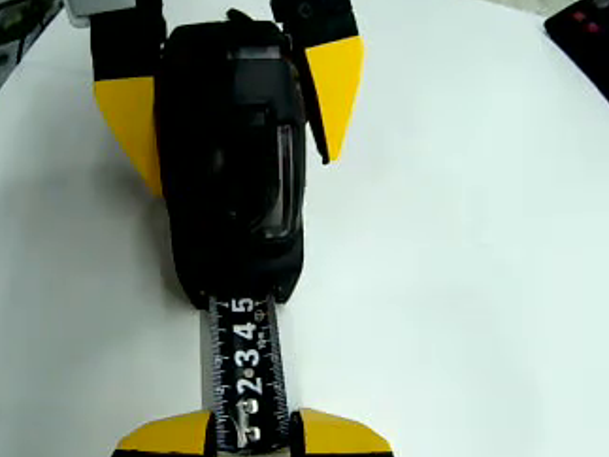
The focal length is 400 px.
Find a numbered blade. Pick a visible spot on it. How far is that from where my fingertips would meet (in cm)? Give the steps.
Where the fingertips would meet: at (267, 397), depth ≈ 12.5 cm
Numbered blade: at (247, 371), depth ≈ 12.5 cm
Forward = object depth − fingertip depth = 12.5 − 12.5 = 0.0 cm
Right of the fingertips ≈ -0.7 cm
Down from the fingertips ≈ -1.0 cm
Straight-line distance = √(forward² + right² + down²) = √(0.0² + (-0.7)² + (-1.0)²) = 1.2 cm
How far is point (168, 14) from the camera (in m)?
0.341
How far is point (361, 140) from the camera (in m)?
0.215
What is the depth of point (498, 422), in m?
0.119
